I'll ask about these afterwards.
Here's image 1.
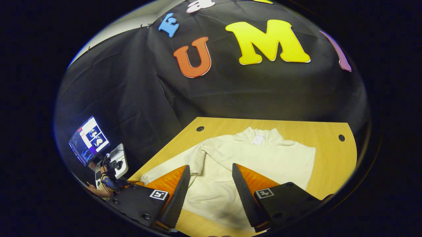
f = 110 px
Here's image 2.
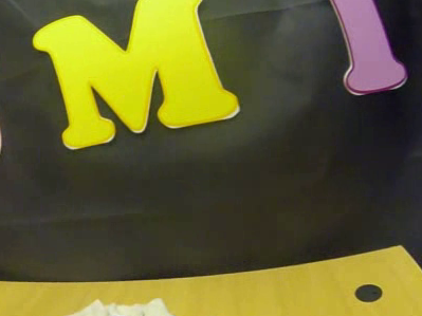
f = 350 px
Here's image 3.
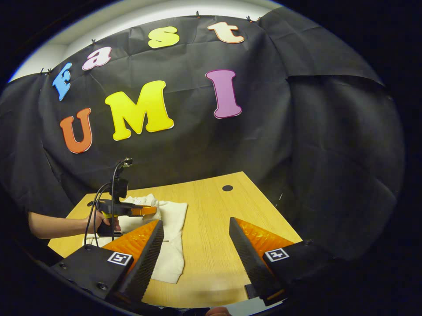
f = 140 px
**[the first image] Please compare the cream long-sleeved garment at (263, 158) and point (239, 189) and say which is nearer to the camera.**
point (239, 189)

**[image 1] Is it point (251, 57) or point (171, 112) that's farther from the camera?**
point (171, 112)

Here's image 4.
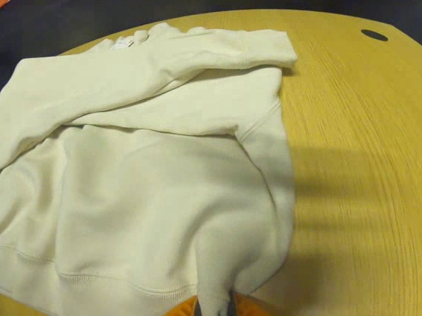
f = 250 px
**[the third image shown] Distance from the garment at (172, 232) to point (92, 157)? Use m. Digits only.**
0.725

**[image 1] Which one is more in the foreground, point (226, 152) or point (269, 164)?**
point (269, 164)

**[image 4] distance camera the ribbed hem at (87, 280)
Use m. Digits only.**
0.129

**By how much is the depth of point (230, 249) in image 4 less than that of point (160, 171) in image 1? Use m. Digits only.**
0.285

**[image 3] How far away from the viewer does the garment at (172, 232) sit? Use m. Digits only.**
0.432

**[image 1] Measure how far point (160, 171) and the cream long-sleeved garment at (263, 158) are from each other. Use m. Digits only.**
0.463

